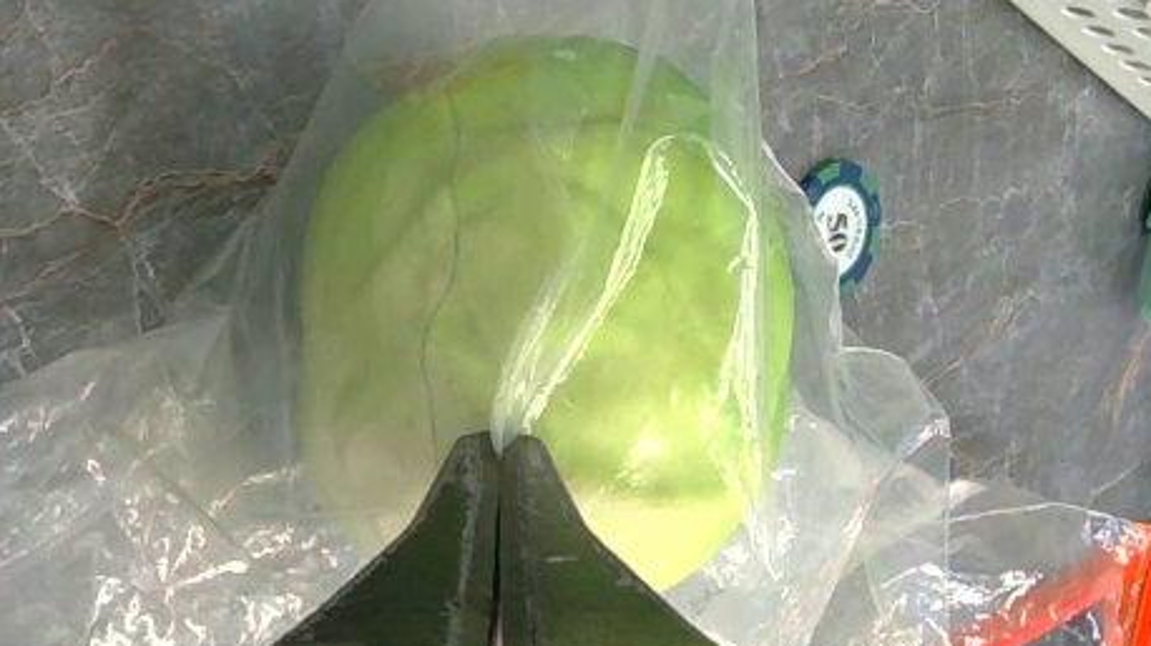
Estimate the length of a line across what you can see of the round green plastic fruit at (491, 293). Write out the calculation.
True size ≈ 7.6 cm
Edge pixels: (305, 265), (789, 338)
Size in pixels = sqrt((789 - 305)^2 + (338 - 265)^2) = 489 px
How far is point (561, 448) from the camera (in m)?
0.147
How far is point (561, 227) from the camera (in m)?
0.151
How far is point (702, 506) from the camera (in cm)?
15.8
